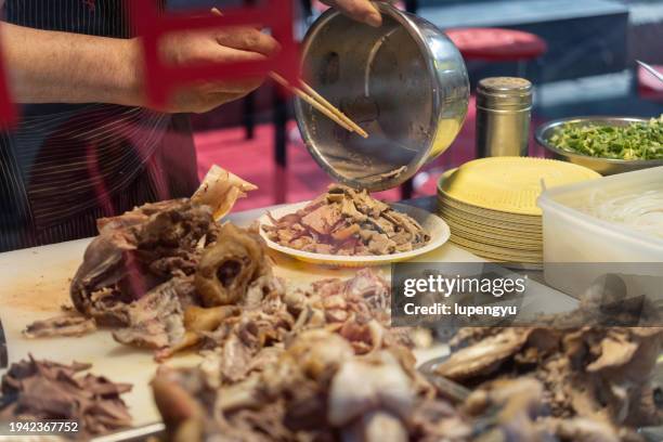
- distance from the wooden chopstick at (315, 100) to the shaker lid at (505, 91)?
- 0.24 m.
- Judging by the image, how wide do you think the metal spice shaker at (503, 116) is?
- 0.06 m.
- Length of the metal spice shaker at (503, 116) (longest side)?
- 0.09 m.
- Longest visible extent of the plate of meat at (352, 230)?
- 0.21 m.
- How long is the wooden chopstick at (315, 100), measured along its longest visible side?
- 0.23 m.
- Roughly how long would you say the shaker lid at (505, 91) is?
- 0.06 m.
